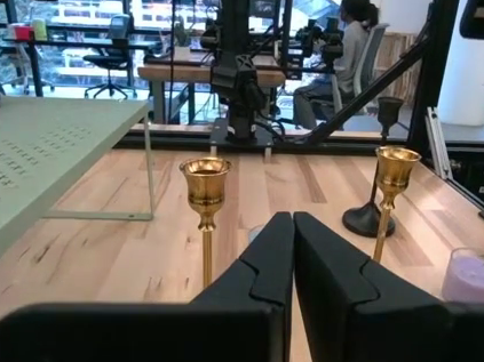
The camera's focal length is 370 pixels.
the gold stem at column 386, row 207 left-right relation to gripper: right
the gold candle stick holder at column 205, row 170 left-right relation to gripper: left
axial distance tip to the gold candle stick holder at column 205, row 170: 124 millimetres
depth reading for the gold stem at column 386, row 207: 286 millimetres
